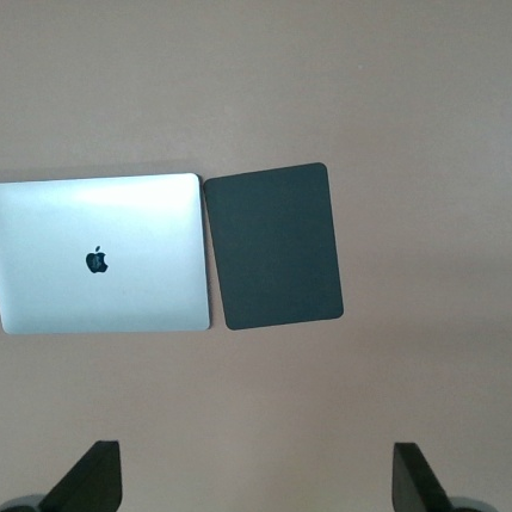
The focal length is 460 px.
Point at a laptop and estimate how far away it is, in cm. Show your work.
Location: (94, 256)
Edges: (91, 179), (99, 331)
Apparent size = √((99 − 91)² + (331 − 179)²) = 152 px
Physical size ≈ 20.9 cm
Distance from the camera = focal length × physical size / apparent size = 460 × 20.9 / 152 = 63.2 cm
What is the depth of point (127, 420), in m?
0.685
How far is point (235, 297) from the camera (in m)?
0.639
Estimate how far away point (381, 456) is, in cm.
67.2
